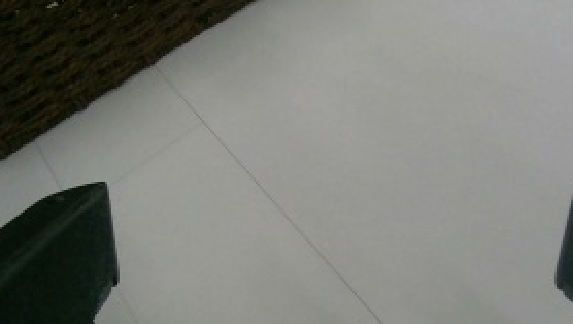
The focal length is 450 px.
Input: Tell me the distance between the camera and the spot at pixel (172, 87).
Output: 299 millimetres.
Input: Are the camera and the spot at pixel (374, 106) less than 370 millimetres apart?
Output: Yes.
Input: I'd like to know how much farther the spot at pixel (87, 102) is than the spot at pixel (555, 87) from where the camera is.
Output: 41 millimetres.
Input: Please report the distance between the lens and the spot at pixel (219, 149).
Output: 267 millimetres.
Input: Report the depth value at the spot at pixel (275, 95).
Output: 283 millimetres.
